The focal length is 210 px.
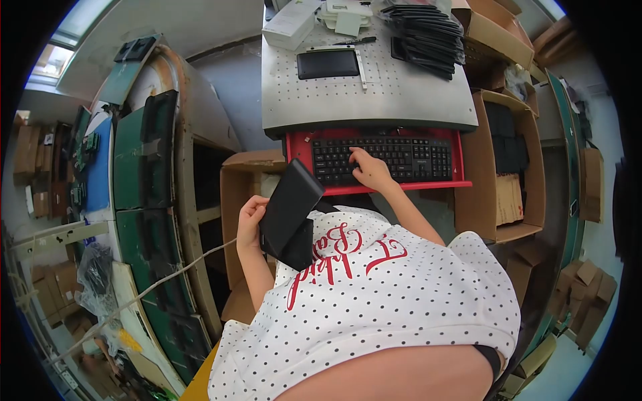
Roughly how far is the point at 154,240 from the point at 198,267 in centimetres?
21.0

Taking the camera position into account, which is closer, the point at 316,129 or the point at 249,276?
the point at 249,276

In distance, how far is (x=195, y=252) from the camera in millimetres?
677

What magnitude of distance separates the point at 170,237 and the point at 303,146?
51.6cm

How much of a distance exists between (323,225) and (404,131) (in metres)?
0.398

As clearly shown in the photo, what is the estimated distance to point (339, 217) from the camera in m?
0.397

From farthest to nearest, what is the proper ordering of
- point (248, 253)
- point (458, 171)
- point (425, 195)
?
point (425, 195), point (458, 171), point (248, 253)

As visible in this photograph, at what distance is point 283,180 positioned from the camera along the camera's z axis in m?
0.334

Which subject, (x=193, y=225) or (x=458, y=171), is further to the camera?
(x=193, y=225)

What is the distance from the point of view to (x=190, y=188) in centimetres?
66.0

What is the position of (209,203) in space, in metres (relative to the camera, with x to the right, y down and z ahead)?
(-1.332, -0.066, 2.320)

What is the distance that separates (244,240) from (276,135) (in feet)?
1.007

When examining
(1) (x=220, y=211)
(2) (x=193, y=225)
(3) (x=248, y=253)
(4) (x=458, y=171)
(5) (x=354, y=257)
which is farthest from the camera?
(1) (x=220, y=211)

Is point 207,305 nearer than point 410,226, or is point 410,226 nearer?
point 410,226

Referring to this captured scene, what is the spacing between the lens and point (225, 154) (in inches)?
93.53

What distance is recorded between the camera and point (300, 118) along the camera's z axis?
488 mm

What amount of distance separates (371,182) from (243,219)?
28.4 cm

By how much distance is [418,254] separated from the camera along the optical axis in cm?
25.8

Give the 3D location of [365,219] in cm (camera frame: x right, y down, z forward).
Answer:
(9.7, 2.1, 39.6)

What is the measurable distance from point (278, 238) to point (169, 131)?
0.534 m

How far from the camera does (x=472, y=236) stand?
25.7 cm

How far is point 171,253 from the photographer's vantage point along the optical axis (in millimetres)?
540

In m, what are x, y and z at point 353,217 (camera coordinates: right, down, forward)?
(0.073, 0.016, 0.399)
